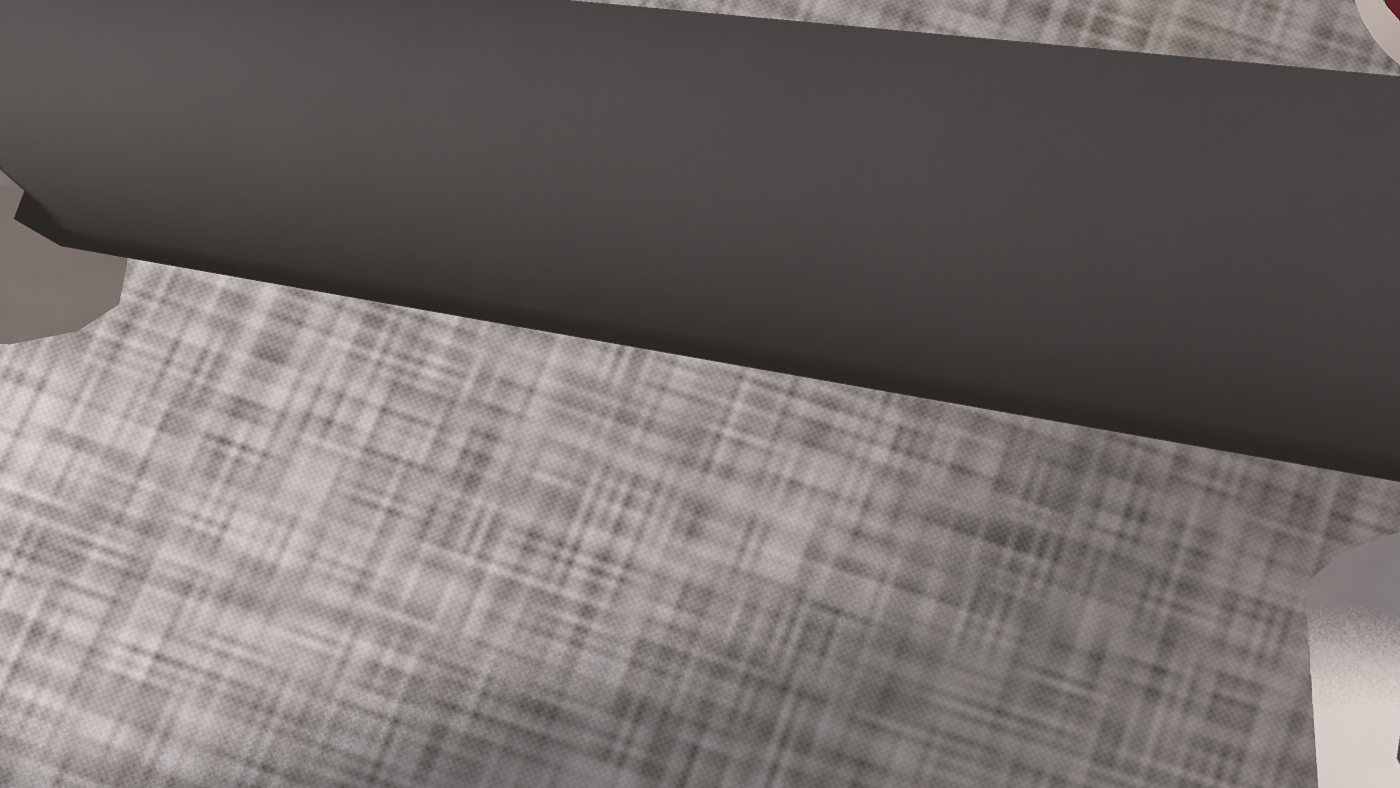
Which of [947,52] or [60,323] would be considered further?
[60,323]

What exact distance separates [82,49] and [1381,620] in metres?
0.230

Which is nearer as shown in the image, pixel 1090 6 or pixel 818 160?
pixel 818 160

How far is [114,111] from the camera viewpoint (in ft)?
1.607

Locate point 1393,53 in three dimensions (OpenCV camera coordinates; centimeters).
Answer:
(17.3, -8.5, 75.6)

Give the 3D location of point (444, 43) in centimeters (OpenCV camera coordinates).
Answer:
(-3.8, -5.3, 45.6)

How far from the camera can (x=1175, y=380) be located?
1.258 ft

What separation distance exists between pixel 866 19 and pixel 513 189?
33.2cm

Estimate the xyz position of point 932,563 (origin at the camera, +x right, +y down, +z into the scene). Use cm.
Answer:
(5.3, 3.9, 69.6)

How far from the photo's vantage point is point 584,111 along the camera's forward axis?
434mm

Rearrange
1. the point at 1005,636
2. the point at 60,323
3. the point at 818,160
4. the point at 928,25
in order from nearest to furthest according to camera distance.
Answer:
the point at 818,160, the point at 60,323, the point at 1005,636, the point at 928,25

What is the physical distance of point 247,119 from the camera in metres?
0.472

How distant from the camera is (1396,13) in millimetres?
744

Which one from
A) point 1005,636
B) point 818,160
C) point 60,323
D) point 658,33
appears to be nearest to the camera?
point 818,160

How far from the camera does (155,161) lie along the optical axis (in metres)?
0.486

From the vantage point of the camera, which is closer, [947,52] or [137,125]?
[947,52]

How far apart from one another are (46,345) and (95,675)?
0.084 metres

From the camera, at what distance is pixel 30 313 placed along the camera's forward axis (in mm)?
553

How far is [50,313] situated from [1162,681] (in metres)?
0.271

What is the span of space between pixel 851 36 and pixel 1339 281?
90 mm

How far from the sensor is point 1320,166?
1.209 ft

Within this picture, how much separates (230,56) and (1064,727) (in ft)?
0.936

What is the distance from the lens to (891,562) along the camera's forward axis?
696mm
